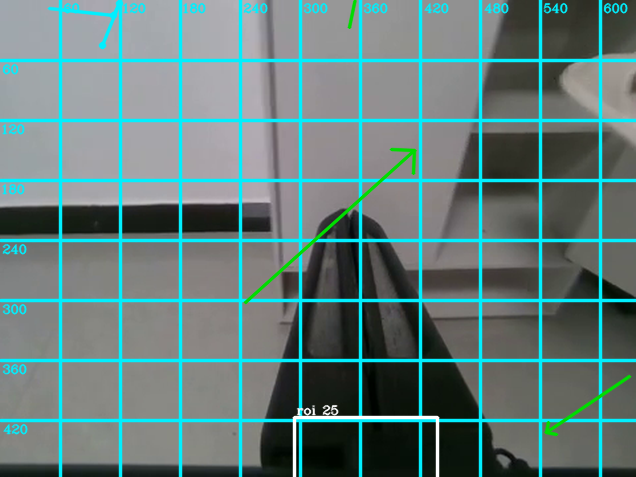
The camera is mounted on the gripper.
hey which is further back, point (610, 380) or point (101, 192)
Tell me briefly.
Depth comparison of point (610, 380) and point (101, 192): the farther is point (101, 192).
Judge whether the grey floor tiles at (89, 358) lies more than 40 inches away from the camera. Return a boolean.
false
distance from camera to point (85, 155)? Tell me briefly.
The distance between the lens and point (85, 155) is 30.4 inches.
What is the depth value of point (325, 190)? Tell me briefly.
Point (325, 190) lies at roughly 21.8 inches from the camera.
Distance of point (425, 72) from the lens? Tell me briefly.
From the lens, point (425, 72) is about 18.3 inches away.
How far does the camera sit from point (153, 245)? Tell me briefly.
Relative to the camera, point (153, 245) sits at a depth of 33.8 inches.
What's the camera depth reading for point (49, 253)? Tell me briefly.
The distance from the camera to point (49, 253) is 32.7 inches.
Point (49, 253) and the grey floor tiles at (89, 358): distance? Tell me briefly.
Taking depth into account, point (49, 253) and the grey floor tiles at (89, 358) are 10.7 inches apart.
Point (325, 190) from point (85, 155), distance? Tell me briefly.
The distance separating point (325, 190) and point (85, 155) is roughly 19.3 inches.
